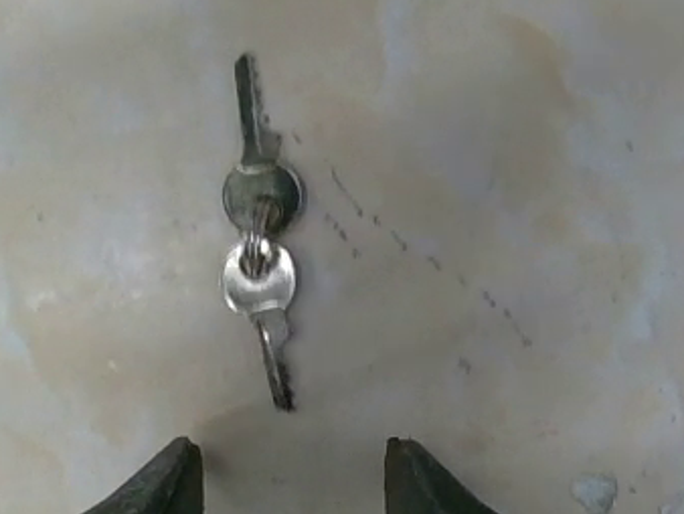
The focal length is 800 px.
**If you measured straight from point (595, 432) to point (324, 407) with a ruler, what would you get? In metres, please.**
~0.052 m.

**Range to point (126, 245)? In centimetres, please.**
~14.8 cm.

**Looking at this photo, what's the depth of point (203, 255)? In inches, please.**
~5.8 in.

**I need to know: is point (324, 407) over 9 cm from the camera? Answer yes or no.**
Yes.

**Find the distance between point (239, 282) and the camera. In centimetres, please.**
~14.8 cm.

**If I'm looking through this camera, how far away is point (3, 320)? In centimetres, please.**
~14.8 cm.

